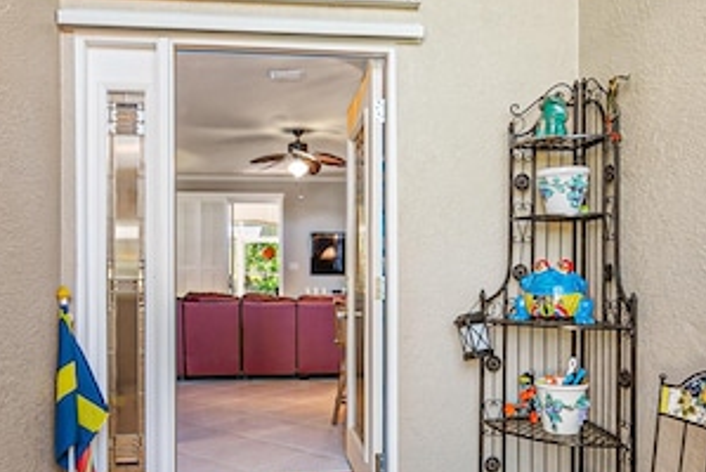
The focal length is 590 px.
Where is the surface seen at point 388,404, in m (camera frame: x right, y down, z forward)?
(0.15, 0.73, 2.56)

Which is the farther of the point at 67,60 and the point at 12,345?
the point at 67,60

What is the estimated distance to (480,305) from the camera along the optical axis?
8.45ft

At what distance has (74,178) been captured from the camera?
238cm

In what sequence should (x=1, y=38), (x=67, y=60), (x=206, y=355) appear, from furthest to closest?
(x=206, y=355)
(x=67, y=60)
(x=1, y=38)

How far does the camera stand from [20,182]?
1.98 metres

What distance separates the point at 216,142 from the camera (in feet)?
22.2

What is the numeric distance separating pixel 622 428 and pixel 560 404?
27 cm

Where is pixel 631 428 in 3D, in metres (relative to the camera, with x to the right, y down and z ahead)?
(1.06, 0.74, 2.30)

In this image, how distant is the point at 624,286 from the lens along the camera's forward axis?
2.36 meters

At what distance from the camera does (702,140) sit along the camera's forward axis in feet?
6.44

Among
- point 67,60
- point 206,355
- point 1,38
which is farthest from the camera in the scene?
point 206,355

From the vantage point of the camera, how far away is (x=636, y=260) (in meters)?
2.29

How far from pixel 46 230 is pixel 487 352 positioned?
6.05ft

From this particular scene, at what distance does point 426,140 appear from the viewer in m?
2.58

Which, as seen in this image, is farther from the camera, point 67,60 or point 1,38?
point 67,60

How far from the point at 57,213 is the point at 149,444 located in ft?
3.39

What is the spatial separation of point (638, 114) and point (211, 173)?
715 cm

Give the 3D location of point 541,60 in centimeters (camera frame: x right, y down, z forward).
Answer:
(82, -77, 265)

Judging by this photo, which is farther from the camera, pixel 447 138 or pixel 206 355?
pixel 206 355

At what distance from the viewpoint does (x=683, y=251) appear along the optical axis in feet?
6.70

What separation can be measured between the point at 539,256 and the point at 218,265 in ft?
23.0

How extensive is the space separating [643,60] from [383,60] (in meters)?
1.01
